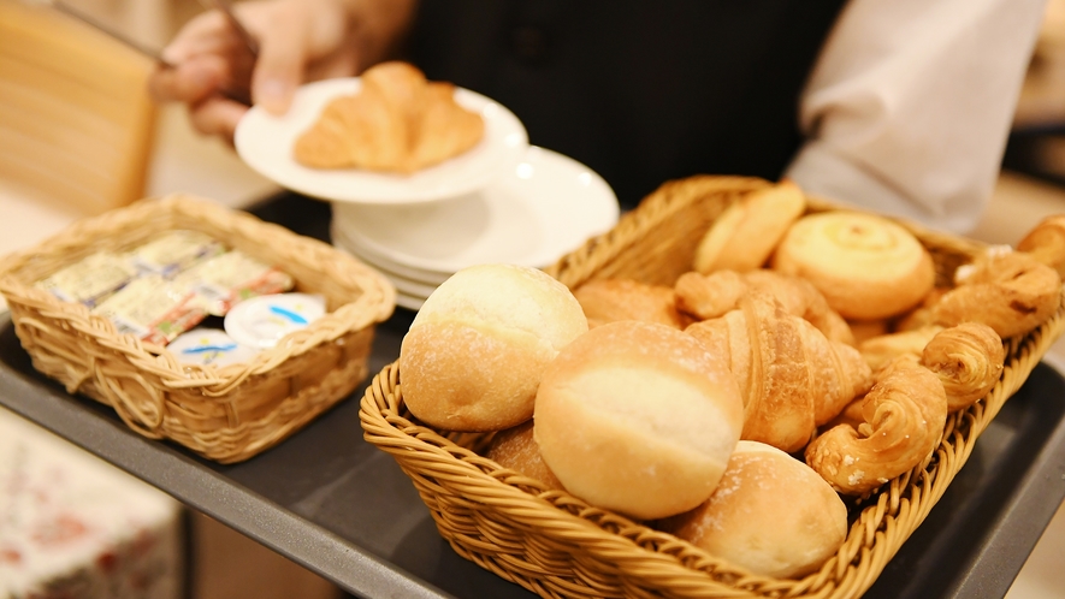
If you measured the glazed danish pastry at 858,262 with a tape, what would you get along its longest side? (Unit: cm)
7.9 cm end to end.
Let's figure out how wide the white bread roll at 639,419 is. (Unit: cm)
roughly 7.3 cm
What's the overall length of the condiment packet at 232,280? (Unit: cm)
Approximately 5.9 cm.
